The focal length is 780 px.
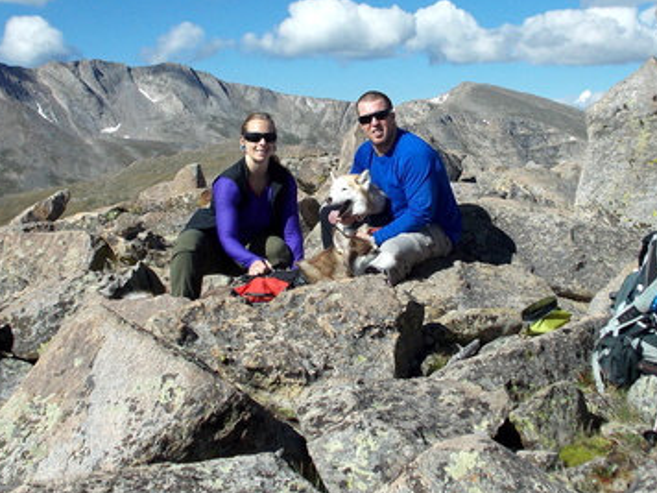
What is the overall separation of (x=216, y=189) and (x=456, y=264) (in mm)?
4009

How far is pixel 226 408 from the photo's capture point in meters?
6.20

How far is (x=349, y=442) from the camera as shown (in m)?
6.18

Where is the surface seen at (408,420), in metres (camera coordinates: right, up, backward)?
(0.66, -1.40, -6.51)

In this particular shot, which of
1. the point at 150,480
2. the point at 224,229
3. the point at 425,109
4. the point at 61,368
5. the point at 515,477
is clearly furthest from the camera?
the point at 425,109

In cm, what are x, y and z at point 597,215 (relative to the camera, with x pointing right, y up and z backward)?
(518, 61, -1493)

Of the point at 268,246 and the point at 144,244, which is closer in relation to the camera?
the point at 268,246

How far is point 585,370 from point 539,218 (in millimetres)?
6336

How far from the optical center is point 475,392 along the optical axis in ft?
23.3

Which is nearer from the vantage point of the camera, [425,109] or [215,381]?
[215,381]

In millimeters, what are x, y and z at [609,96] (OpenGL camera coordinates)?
(5846, 3097, -15863)

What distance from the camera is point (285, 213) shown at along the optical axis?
42.4 ft

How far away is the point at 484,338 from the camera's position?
10.6 m

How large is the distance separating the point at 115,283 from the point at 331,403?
5.79 m

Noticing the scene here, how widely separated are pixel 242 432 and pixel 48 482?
145 cm

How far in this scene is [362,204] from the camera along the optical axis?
1275 centimetres

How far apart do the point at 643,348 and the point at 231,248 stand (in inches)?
243

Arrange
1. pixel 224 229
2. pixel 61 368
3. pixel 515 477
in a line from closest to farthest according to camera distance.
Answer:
pixel 515 477
pixel 61 368
pixel 224 229

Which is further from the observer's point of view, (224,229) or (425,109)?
(425,109)

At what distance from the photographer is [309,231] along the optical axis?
17451mm

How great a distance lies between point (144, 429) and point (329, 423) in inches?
64.1

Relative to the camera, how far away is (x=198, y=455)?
614 cm

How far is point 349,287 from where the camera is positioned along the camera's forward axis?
31.0 ft
